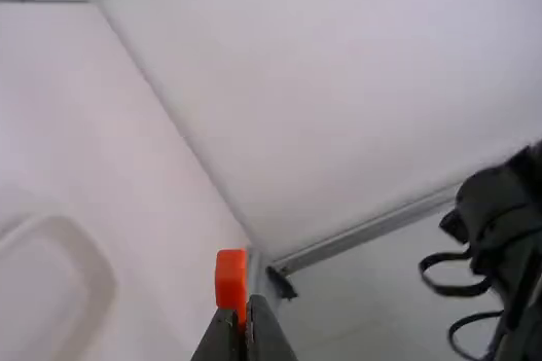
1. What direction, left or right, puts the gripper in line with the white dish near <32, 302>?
Left.
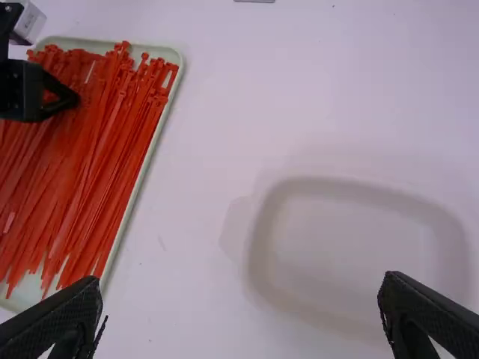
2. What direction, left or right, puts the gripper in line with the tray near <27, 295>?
Left.
